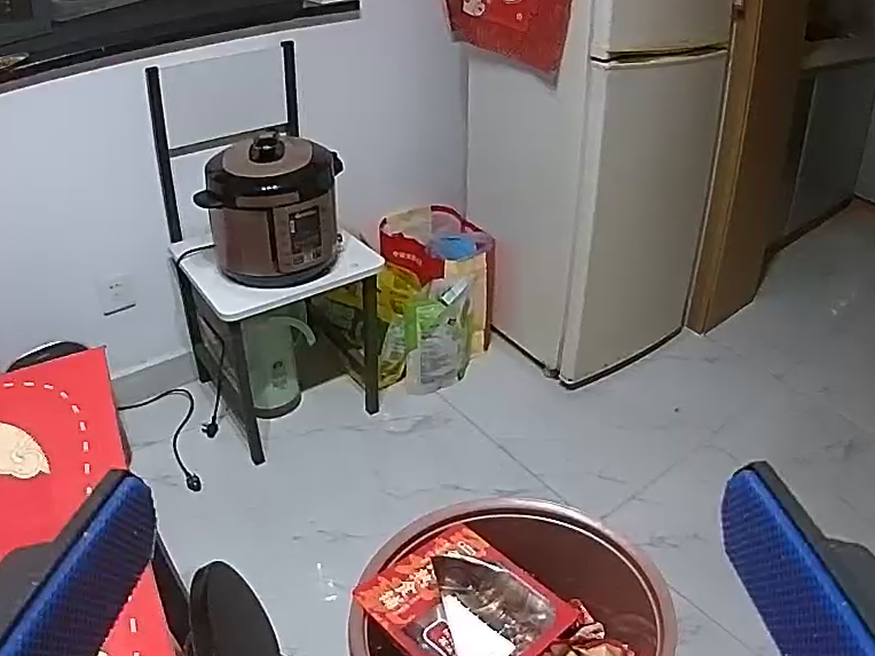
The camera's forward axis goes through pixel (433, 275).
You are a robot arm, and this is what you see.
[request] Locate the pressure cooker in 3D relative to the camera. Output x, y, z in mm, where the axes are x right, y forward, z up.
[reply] (-308, 1327, 103)
